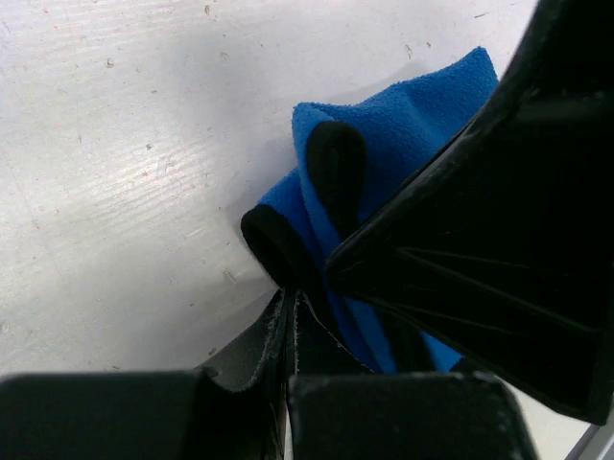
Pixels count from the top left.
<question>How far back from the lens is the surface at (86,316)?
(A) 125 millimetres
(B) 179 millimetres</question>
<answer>(A) 125 millimetres</answer>
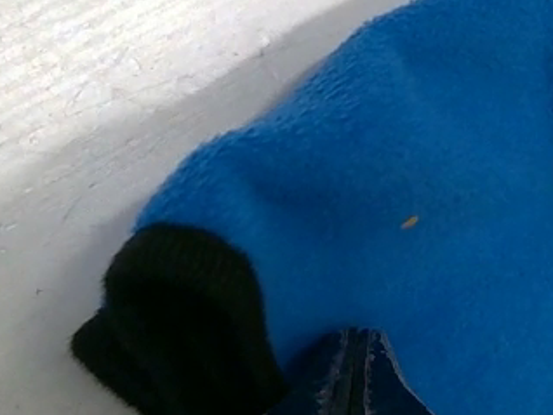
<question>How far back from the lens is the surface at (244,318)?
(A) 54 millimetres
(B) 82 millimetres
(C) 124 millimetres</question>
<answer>(C) 124 millimetres</answer>
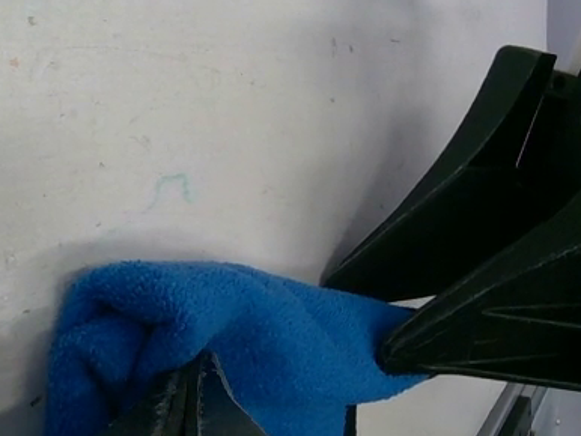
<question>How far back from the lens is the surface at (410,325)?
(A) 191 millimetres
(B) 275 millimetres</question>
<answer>(A) 191 millimetres</answer>
